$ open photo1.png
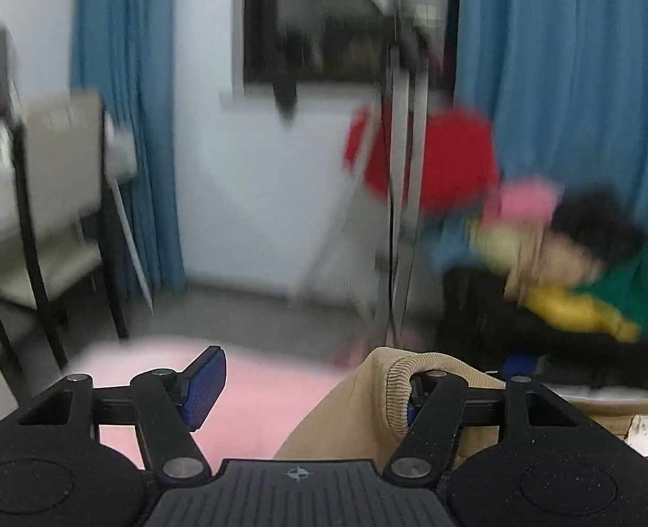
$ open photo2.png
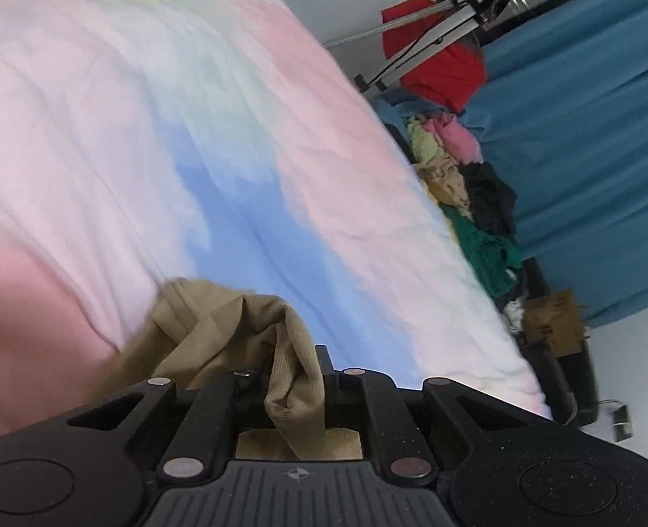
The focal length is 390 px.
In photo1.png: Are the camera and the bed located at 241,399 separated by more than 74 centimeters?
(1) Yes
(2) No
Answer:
2
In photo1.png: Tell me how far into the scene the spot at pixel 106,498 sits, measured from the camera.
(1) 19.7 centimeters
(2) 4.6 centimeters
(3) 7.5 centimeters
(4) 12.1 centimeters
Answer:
2
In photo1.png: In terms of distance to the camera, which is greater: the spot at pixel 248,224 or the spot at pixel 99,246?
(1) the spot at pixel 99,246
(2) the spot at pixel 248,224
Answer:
2
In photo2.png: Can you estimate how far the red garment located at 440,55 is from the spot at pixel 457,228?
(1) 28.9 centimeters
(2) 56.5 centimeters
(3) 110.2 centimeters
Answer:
2
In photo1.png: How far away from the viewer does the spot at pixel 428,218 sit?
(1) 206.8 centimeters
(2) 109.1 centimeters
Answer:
2
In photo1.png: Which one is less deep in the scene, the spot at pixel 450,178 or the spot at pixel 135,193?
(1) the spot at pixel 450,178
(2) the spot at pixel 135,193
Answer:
1
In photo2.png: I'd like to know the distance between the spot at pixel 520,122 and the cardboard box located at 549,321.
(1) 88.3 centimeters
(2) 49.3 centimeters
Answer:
1
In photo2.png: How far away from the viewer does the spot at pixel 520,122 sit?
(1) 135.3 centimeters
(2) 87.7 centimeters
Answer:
1
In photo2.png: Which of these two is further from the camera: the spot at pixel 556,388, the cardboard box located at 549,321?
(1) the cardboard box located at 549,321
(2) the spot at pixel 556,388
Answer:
1
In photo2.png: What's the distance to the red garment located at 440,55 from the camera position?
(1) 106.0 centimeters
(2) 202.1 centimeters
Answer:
1
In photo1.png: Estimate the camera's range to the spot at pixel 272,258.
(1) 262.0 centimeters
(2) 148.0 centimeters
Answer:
2
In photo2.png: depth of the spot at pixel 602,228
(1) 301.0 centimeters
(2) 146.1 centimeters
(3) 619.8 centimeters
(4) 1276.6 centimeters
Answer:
2
